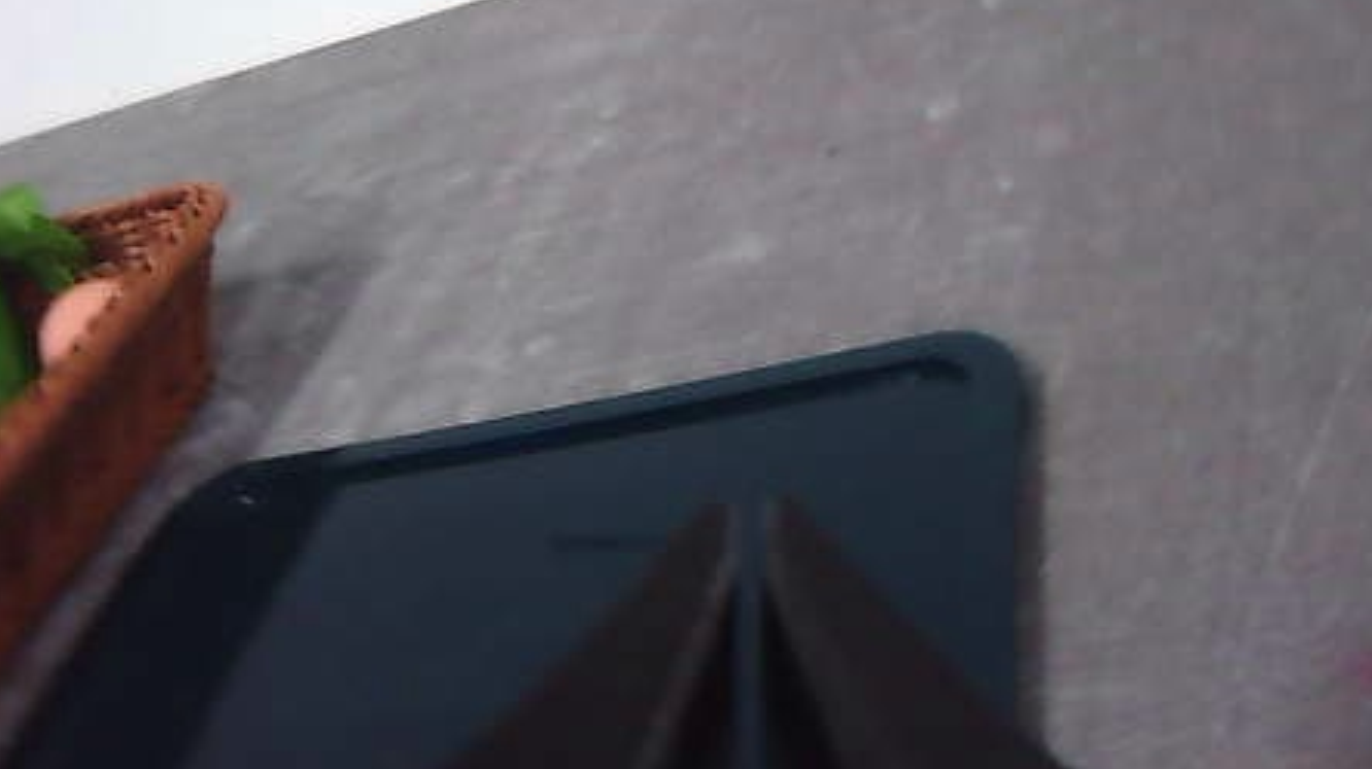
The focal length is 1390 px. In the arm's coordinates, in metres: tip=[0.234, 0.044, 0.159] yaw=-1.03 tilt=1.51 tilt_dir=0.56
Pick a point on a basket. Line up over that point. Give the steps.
Basket: at (38, 455)
Where the gripper would land: below the image
Offset right in the image: about -0.246 m
Offset up in the image: about 0.237 m
Image right, in the arm's axes = (cos(yaw), sin(yaw)) = (cos(-1.03), sin(-1.03)) = (0.515, -0.857)
Image up, in the arm's axes = (-sin(yaw), cos(yaw)) = (0.857, 0.515)
Move = offset right * image right + offset up * image up = -0.246 * (0.515, -0.857) + 0.237 * (0.857, 0.515) = (0.076, 0.333) m
Goal = tip + move = (0.234, 0.044) + (0.076, 0.333) = (0.310, 0.377) m
Distance to move = sqrt(0.076^2 + 0.333^2) = 0.342 m
Already lined up (within 0.02 m)? 0.342 >= 0.02, so no
